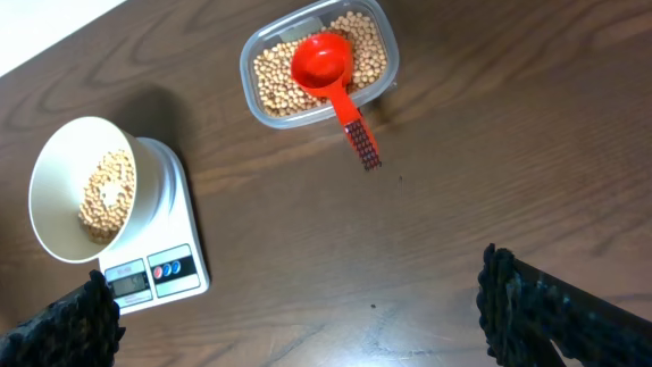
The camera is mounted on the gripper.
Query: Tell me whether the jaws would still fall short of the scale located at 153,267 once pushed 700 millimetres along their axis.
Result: nope
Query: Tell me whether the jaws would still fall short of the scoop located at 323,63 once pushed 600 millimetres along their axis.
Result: nope
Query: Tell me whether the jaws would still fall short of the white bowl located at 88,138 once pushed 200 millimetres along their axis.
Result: yep
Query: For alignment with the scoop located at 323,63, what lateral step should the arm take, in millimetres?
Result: right by 38
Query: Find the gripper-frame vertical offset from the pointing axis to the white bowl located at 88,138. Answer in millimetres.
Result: down by 91
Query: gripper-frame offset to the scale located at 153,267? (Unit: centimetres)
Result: left by 16.9, down by 24.4, forward by 29.9
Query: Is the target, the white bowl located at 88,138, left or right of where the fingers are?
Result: left
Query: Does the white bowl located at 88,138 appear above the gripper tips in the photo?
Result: yep
